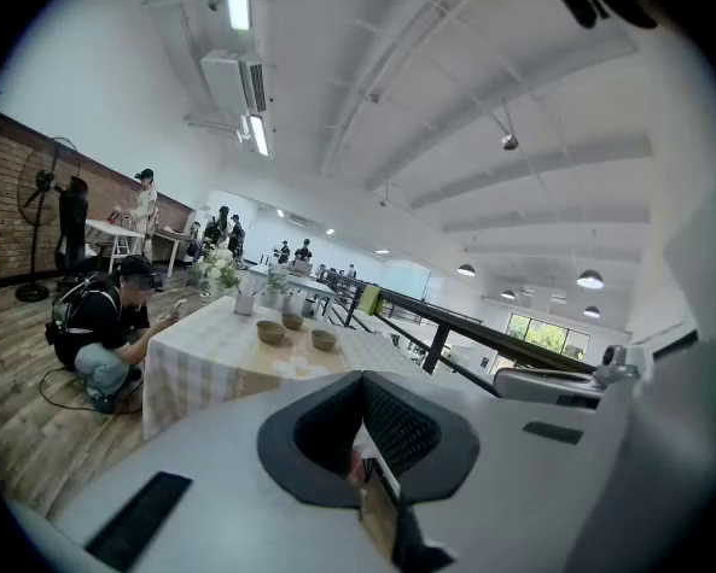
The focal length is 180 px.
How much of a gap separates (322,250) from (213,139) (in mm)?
3942

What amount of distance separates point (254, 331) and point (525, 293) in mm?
7684

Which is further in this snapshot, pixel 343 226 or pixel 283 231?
pixel 283 231

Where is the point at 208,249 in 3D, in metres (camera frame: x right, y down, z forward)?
(-0.583, -0.145, 0.585)

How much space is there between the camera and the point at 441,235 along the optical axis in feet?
17.074

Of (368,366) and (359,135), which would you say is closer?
(368,366)

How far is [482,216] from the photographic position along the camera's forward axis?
12.863 feet

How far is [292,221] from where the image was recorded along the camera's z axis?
16.212 ft

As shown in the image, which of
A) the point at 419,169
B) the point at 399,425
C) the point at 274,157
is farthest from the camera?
the point at 274,157

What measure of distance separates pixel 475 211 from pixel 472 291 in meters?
2.880

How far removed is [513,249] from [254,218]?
7517mm

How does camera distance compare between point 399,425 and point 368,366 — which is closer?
point 399,425

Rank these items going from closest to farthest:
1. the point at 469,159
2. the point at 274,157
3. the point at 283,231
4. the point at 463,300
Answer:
the point at 469,159
the point at 274,157
the point at 283,231
the point at 463,300

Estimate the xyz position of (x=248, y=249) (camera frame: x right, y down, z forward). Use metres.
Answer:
(-3.244, -1.103, 4.849)

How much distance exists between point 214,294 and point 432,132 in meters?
4.539

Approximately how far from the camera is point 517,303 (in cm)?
532.9

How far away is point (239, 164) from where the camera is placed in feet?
11.535

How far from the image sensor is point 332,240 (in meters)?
5.221

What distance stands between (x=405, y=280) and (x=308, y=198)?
11.969ft

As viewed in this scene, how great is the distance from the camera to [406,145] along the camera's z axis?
271.9 cm

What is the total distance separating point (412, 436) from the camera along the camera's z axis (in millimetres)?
60

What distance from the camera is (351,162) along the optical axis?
3546 millimetres

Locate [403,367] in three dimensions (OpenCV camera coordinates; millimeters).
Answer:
(206, 365, 769)
